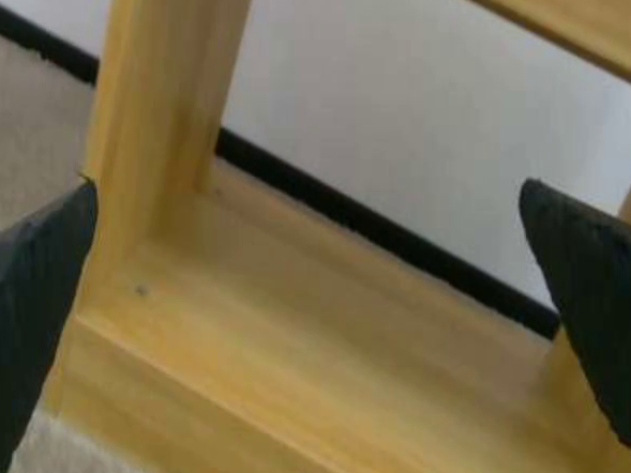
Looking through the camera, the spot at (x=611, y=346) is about 10.3 cm away.
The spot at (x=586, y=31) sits 35.5 cm from the camera.
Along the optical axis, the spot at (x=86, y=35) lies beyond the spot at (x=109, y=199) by 63.4 cm.
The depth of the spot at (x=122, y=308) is 55.8 cm.
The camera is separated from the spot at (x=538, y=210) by 12.3 cm.
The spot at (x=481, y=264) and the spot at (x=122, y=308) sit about 80.1 cm from each other.
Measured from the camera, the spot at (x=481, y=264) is 113.4 cm away.
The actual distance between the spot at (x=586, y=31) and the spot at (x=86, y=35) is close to 109.1 cm.
